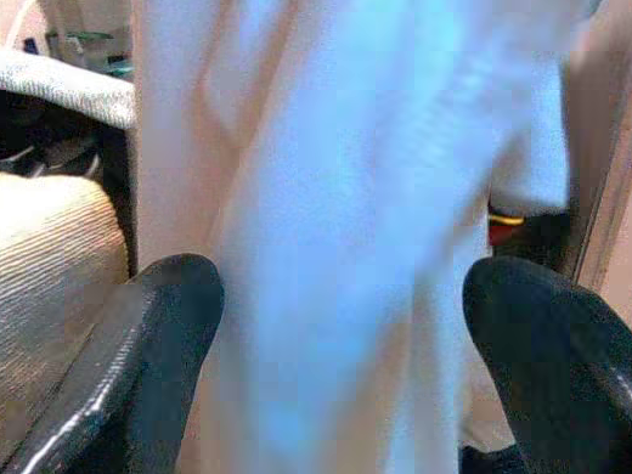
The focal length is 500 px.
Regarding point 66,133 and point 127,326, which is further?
point 66,133

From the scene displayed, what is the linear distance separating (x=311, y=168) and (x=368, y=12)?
0.102ft

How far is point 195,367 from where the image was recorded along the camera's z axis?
87 mm

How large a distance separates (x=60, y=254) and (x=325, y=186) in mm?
159

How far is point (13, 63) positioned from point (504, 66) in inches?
10.16

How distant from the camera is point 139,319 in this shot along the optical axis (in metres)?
0.069

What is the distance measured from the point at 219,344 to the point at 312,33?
0.067m

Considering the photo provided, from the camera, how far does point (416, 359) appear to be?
0.108 meters

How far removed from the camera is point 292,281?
0.336 ft

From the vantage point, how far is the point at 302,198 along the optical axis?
9.8 cm

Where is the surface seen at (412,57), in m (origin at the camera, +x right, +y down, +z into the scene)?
(0.019, -0.035, 0.096)

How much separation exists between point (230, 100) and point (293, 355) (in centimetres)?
6.0

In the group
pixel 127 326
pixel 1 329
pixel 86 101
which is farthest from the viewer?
pixel 86 101

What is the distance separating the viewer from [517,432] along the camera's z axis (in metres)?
0.083

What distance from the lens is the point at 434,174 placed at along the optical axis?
0.102 meters

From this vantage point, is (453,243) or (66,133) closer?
(453,243)

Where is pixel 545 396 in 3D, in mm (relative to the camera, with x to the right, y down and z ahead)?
(34, 24, 75)

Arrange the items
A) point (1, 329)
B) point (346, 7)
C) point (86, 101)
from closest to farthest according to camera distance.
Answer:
point (346, 7) < point (1, 329) < point (86, 101)

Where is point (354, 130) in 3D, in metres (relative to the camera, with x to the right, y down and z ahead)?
(0.007, -0.021, 0.096)

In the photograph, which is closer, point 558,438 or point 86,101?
point 558,438

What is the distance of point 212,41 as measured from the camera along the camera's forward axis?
0.391 ft

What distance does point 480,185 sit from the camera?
0.347ft

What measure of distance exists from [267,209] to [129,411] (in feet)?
0.159
